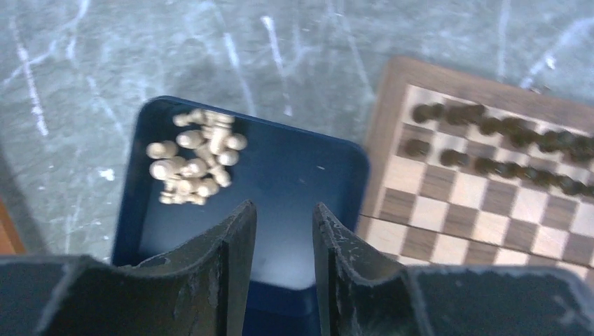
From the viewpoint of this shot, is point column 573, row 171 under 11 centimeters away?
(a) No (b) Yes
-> (a)
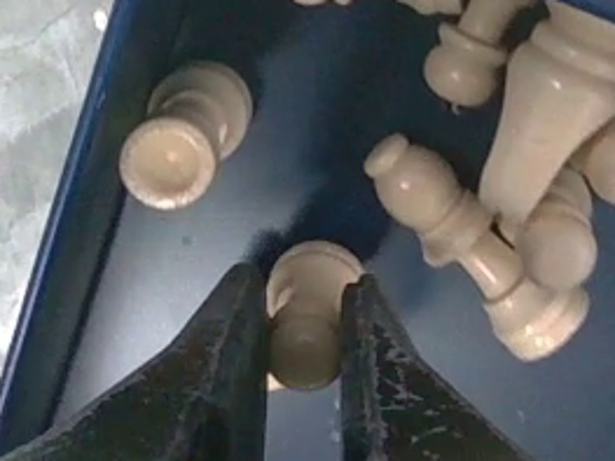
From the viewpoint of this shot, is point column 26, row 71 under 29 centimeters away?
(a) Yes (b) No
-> (a)
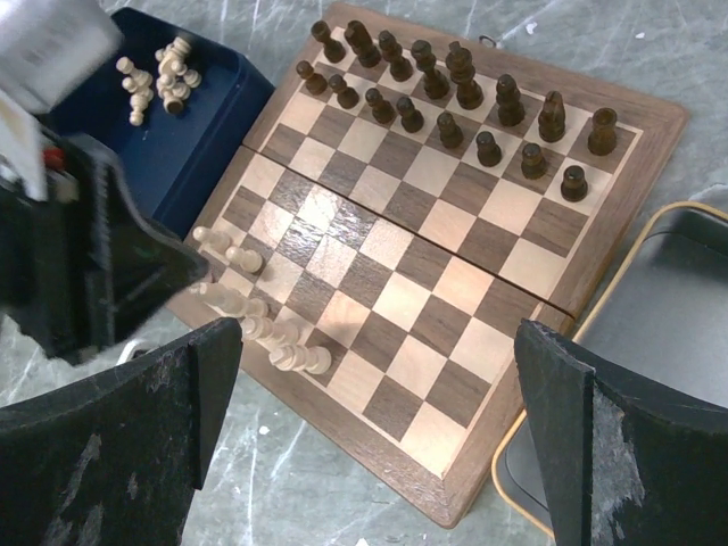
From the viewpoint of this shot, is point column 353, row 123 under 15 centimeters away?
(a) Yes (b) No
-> (b)
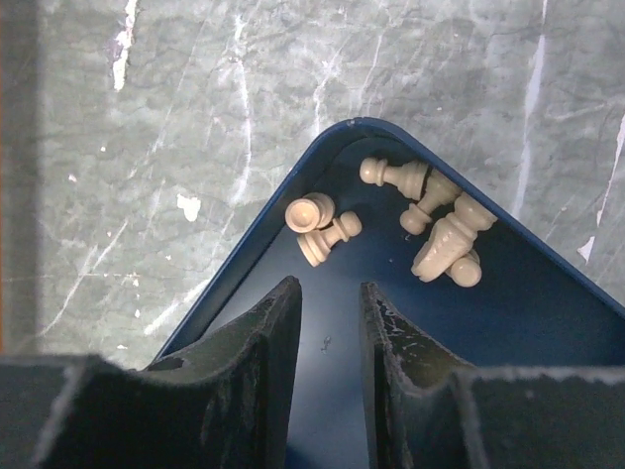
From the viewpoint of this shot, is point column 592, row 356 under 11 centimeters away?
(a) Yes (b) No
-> (b)
